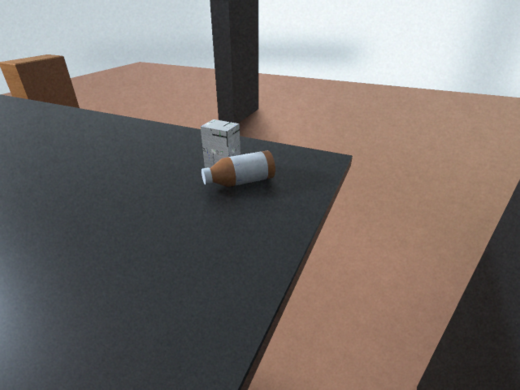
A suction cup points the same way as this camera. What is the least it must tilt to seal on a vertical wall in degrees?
32
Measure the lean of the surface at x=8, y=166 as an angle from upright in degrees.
90
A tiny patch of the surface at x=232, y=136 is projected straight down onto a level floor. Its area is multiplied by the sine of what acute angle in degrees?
0
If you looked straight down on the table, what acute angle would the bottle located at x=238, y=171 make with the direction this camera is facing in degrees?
68
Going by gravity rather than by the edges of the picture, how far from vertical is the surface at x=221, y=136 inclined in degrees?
0
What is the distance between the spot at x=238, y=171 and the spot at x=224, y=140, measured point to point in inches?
3.0
